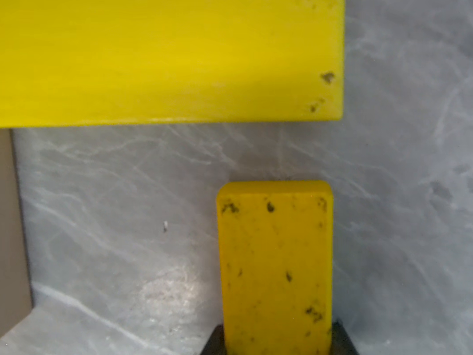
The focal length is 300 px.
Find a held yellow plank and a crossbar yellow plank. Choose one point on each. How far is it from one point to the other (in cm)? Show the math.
Held yellow plank: at (276, 270), depth ~ 7.9 cm
Crossbar yellow plank: at (144, 52), depth ~ 7.1 cm
Offset across the image ~ 6.0 cm
Depth offset = 7.9 - 7.1 = 0.8 cm
Total distance = sqrt(offset across the image**2 + depth offset**2) = sqrt(6.0**2 + 0.8**2) = 6.1 cm
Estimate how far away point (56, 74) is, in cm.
7.2
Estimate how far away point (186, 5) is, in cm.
7.0
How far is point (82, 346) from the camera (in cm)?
10.1
